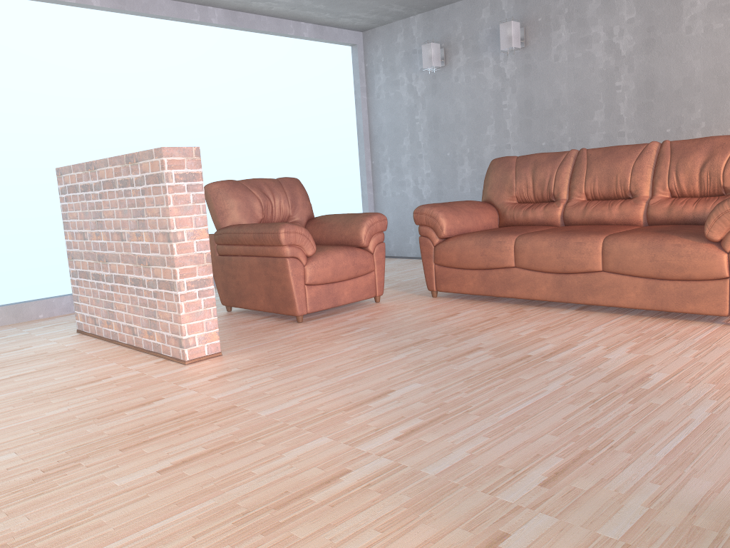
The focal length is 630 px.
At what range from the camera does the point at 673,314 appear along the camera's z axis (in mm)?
3457

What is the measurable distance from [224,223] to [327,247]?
74 centimetres

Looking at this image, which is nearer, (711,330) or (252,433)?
(252,433)

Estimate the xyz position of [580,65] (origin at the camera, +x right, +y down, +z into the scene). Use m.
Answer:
(1.78, -1.72, 5.22)

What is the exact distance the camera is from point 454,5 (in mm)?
6001

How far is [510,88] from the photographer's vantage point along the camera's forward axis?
18.7ft

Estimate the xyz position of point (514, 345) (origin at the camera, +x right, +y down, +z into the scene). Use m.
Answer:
(0.72, 0.34, 3.04)

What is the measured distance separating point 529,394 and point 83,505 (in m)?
1.52

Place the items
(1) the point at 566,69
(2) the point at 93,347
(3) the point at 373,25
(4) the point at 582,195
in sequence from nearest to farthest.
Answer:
(2) the point at 93,347 → (4) the point at 582,195 → (1) the point at 566,69 → (3) the point at 373,25

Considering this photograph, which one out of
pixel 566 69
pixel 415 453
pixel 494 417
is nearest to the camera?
pixel 415 453

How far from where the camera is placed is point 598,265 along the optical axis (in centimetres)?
354

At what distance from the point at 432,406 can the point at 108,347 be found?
215cm

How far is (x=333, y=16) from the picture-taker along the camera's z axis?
6.19 m

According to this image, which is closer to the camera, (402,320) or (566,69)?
(402,320)

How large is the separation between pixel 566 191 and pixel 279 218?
6.64 feet

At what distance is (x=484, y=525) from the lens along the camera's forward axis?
1.49 metres

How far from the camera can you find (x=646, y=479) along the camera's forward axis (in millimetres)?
1649

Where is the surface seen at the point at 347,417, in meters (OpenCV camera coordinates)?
(-0.06, 0.51, 2.25)

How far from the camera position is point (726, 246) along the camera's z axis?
3.06 metres

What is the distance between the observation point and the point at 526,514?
1.52 m

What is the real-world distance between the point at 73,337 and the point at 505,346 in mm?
2657

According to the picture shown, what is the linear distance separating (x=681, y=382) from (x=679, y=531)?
1.08 meters

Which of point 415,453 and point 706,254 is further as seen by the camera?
point 706,254
